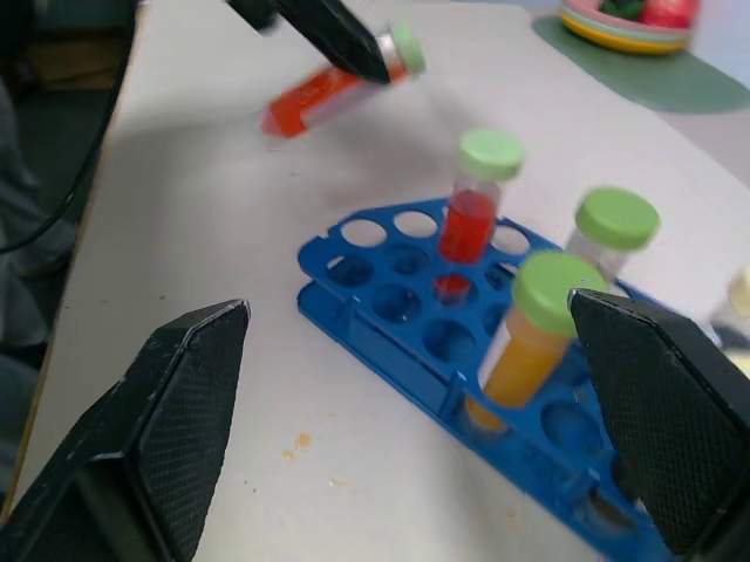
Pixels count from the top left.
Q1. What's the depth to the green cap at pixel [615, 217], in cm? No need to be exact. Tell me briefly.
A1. The green cap at pixel [615, 217] has a depth from the camera of 20 cm.

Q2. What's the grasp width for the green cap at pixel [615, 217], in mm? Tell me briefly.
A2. The span of the green cap at pixel [615, 217] from edge to edge is 32 mm.

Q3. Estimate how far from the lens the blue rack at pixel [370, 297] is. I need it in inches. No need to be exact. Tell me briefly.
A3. In this image, the depth of the blue rack at pixel [370, 297] is roughly 10 in.

